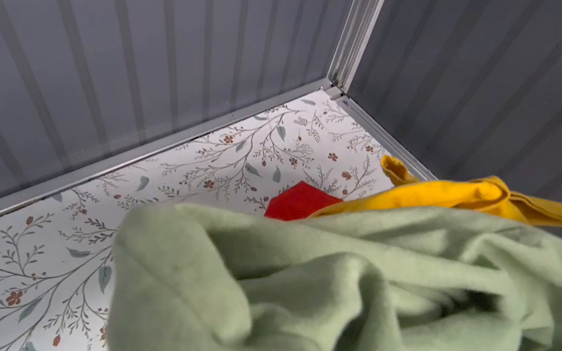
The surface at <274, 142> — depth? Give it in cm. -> Its depth is about 55.2 cm.
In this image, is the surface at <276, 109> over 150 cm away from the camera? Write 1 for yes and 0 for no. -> 0
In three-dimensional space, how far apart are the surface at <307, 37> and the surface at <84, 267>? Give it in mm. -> It's about 493 mm.
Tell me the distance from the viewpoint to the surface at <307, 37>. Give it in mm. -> It's roughly 610 mm from the lens.
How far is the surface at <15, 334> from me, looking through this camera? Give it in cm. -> Somewhere near 30.3 cm.
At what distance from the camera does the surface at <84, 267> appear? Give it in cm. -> About 35.9 cm from the camera.
